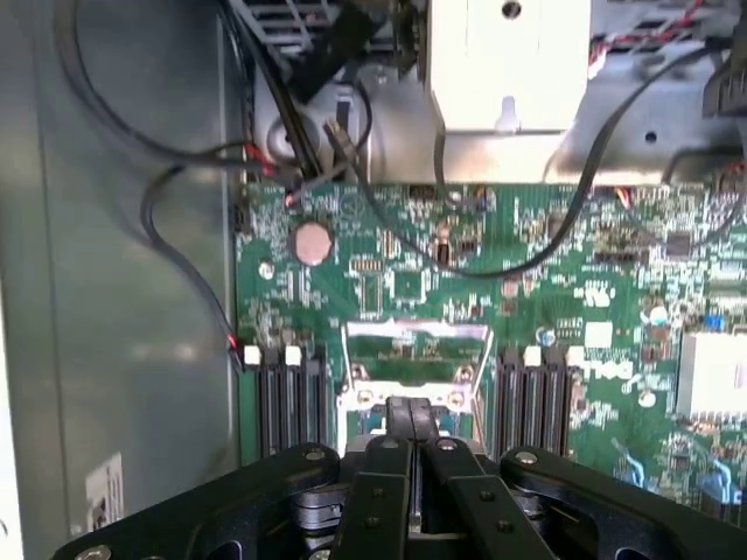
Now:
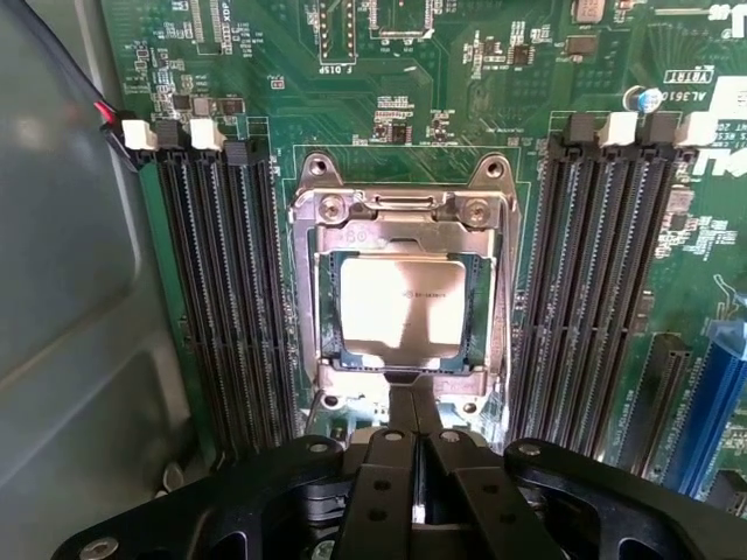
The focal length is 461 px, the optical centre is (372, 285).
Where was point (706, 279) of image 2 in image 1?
[607, 442]
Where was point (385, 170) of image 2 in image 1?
[398, 374]
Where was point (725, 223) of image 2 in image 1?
[609, 405]
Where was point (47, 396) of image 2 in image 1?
hidden
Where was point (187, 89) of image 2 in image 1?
[278, 325]
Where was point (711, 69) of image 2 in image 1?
[581, 319]
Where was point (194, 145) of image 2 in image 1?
[286, 362]
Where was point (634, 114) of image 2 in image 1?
[538, 348]
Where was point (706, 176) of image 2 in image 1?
[592, 379]
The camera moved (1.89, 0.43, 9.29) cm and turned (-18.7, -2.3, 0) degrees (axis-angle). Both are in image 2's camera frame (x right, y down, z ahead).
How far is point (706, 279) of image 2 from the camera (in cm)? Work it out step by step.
Same point in image 1: (607, 442)
Lens distortion: small
Corrected for the turn = (607, 442) rotated by (18.7, 2.3, 0) degrees = (617, 287)
Shift in x = 617 - 706 = -89 px
Pixels from centre = 617 - 372 = 245 px
Depth = (focal length × move right - pixels from centre × move ahead) / shift = (461 × 1.89 - 245 × 9.29) / (-89) = (871.29 - 2276.05) / (-89) = -1404.76 / (-89) = 15.8 cm
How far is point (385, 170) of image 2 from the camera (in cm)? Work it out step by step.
Same point in image 1: (398, 374)
Lens distortion: small
Corrected for the turn = (398, 374) rotated by (18.7, 2.3, 0) degrees = (416, 222)
Shift in y = 222 - 170 = 52 px
Pixels from centre = 222 - 285 = -63 px
Depth = (focal length × move down - pixels from centre × move ahead) / shift = (461 × 0.43 - (-63) × 9.29) / 52 = (198.23 - (-585.27)) / 52 = 783.5 / 52 = 15.1 cm
